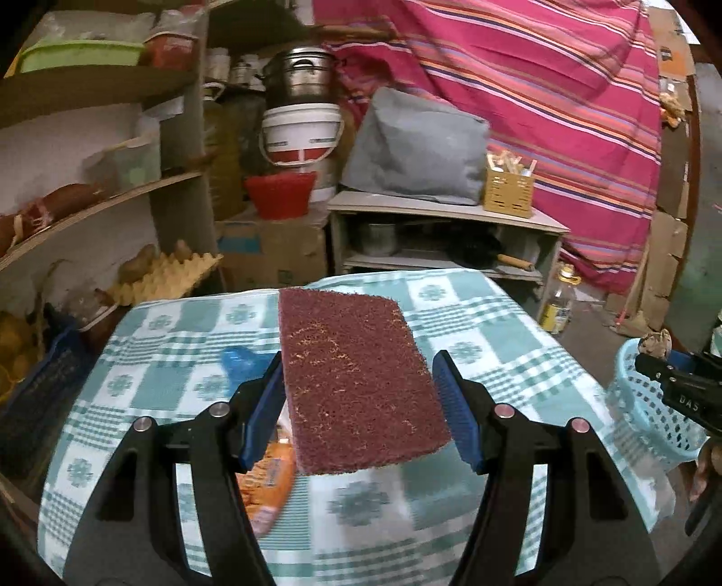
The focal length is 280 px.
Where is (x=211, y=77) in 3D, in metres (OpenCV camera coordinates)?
(-0.480, -0.672, 0.605)

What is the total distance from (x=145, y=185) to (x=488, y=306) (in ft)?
2.398

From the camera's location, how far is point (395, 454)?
0.077 m

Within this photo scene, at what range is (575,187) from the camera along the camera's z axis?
0.906 m

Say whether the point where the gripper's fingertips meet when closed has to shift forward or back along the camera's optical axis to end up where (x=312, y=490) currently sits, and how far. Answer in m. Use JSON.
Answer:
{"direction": "forward", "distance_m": 0.056}

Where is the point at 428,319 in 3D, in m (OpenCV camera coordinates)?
(0.101, 0.048, 0.406)

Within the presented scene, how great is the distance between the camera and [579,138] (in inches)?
31.89

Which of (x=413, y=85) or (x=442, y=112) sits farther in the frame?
(x=413, y=85)

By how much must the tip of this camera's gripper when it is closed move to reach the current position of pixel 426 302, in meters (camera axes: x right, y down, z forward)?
(0.108, -0.010, 0.317)

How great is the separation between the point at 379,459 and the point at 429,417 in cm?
2.7

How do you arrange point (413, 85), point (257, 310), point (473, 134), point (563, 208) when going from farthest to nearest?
1. point (563, 208)
2. point (413, 85)
3. point (473, 134)
4. point (257, 310)

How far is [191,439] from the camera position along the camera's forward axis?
0.055 meters

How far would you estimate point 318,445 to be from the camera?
0.240ft

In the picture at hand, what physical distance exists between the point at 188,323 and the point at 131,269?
0.422 m

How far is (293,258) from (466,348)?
536mm

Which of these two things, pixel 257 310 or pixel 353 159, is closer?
pixel 257 310

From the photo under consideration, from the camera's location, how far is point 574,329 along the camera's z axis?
110.2 cm

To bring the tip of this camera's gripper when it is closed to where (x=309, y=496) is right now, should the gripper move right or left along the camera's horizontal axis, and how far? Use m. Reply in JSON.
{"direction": "left", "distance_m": 0.043}

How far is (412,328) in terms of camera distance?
0.387 m

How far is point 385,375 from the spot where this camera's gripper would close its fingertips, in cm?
3.1

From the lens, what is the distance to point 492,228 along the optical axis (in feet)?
3.075

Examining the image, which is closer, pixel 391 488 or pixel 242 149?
pixel 391 488

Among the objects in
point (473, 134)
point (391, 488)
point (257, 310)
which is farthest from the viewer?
point (473, 134)

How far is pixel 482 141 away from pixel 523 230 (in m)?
0.329

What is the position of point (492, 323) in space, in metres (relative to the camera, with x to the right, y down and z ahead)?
(0.197, 0.055, 0.384)

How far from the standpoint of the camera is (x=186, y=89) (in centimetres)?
51.6

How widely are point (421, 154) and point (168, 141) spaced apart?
768mm
